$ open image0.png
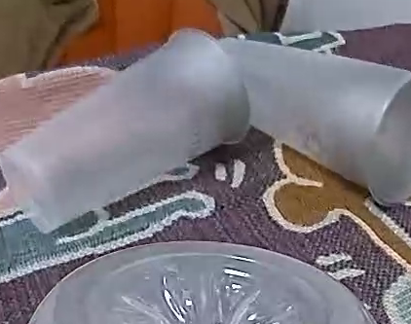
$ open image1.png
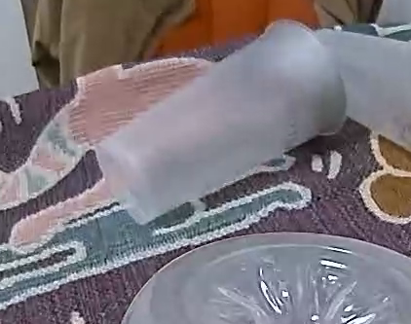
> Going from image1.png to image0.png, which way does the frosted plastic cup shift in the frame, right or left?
left
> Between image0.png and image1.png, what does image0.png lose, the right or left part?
left
